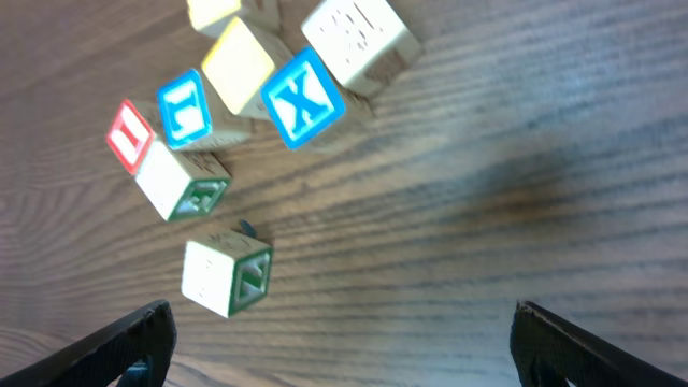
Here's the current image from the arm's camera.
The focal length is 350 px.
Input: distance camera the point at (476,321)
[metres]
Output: about 0.143 metres
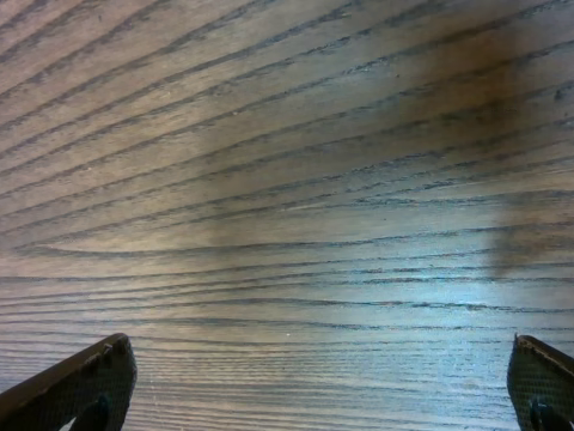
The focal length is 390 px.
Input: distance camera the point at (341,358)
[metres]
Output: about 0.139 metres
